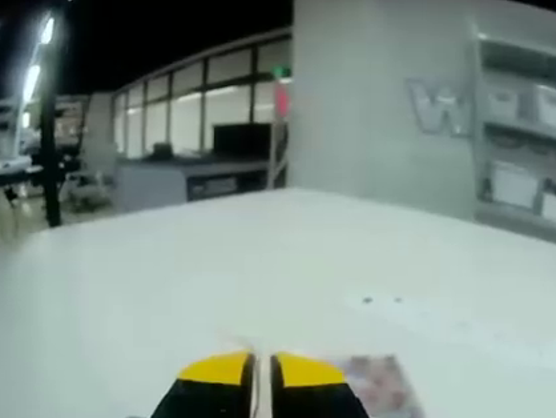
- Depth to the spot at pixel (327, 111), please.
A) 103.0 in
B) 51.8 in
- A)
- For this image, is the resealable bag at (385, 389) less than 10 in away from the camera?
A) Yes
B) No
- A)
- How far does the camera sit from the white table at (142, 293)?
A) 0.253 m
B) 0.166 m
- A)
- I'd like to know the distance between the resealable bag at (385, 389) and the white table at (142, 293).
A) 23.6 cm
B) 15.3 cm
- A)
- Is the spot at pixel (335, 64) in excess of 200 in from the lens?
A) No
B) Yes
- A)
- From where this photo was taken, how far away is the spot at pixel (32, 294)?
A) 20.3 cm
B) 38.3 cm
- A)
